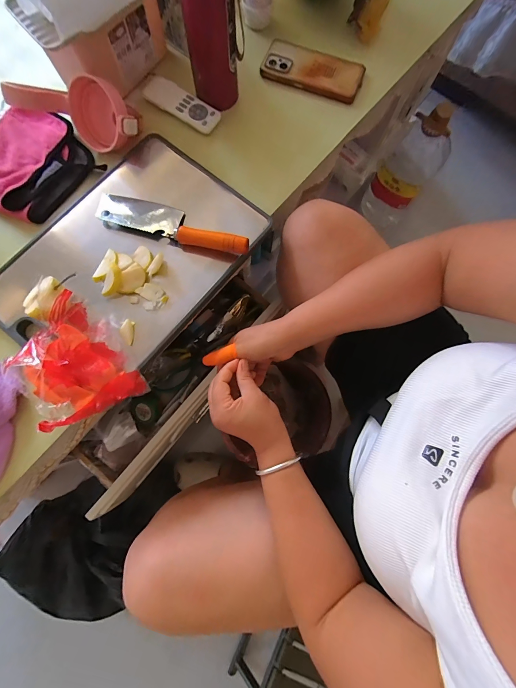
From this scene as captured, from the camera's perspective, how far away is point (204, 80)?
43.7cm

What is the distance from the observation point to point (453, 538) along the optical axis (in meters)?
0.222

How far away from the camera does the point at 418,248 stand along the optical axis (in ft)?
1.097

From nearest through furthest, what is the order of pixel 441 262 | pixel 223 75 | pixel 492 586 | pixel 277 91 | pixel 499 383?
pixel 492 586
pixel 499 383
pixel 441 262
pixel 223 75
pixel 277 91

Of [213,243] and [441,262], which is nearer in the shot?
[441,262]

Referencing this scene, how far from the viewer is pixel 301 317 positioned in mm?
366

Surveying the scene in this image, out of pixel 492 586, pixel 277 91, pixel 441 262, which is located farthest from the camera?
pixel 277 91

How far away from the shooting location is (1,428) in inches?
14.10

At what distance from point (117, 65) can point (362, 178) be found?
0.617 meters

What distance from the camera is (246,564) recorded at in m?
0.363

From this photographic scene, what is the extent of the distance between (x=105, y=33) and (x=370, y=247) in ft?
1.513

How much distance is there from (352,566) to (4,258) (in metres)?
0.596

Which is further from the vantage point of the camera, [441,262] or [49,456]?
[49,456]

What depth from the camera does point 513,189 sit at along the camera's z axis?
3.354 ft

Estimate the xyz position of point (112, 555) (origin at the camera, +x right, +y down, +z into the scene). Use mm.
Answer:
(-304, 443, 610)

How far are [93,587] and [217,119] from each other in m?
0.960

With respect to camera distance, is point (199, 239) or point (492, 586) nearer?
point (492, 586)

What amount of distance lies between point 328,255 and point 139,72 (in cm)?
42.0

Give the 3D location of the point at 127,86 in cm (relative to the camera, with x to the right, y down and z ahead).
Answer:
(-20.5, -40.5, 45.9)

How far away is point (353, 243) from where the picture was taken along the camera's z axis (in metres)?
0.397

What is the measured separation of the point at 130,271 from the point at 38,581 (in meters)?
0.673

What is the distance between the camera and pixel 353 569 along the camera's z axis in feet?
1.069

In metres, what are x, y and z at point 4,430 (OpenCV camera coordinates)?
(-0.313, 0.107, 0.360)
